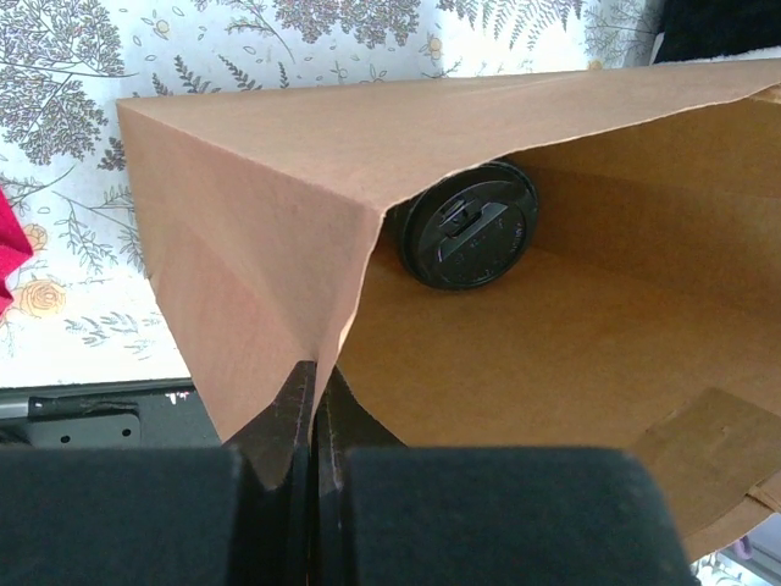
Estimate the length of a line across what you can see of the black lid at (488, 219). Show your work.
Real size ≈ 8.9 cm
Endpoints: (404, 262), (536, 196)
Apparent size = √((536 − 404)² + (262 − 196)²) = 148 px
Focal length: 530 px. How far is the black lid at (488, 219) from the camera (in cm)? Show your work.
Depth = focal length × real size / apparent size = 530 × 8.9 / 148 = 31.9 cm
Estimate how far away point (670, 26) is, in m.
0.476
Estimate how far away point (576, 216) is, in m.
0.320
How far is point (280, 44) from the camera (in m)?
0.370
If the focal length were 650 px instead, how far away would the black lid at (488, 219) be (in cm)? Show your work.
Depth = focal length × real size / apparent size = 650 × 8.9 / 148 = 39.1 cm
